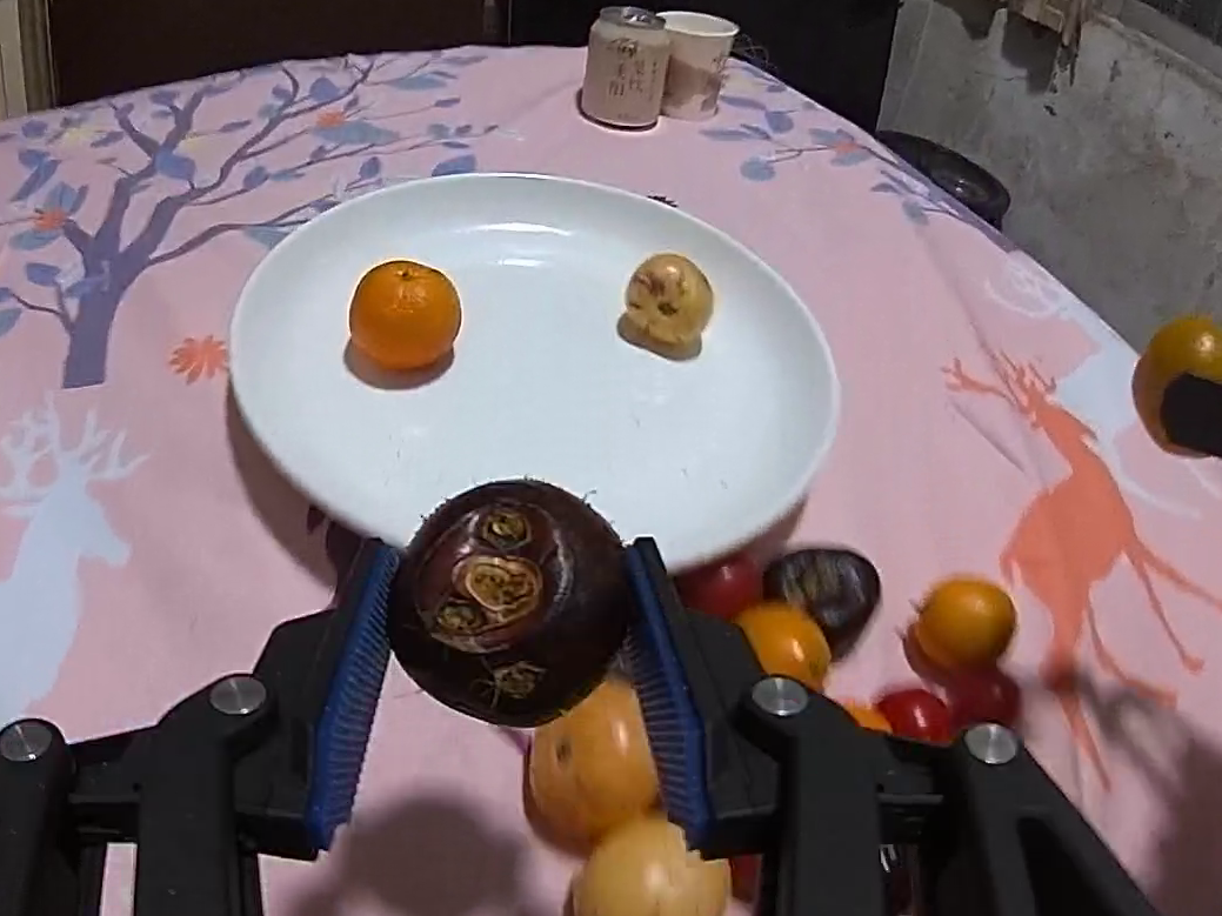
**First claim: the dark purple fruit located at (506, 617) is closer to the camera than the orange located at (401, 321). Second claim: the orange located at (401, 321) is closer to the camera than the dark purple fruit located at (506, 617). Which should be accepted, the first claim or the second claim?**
the first claim

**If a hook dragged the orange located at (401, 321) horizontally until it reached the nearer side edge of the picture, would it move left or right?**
left

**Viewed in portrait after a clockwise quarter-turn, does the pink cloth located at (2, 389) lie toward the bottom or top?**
top

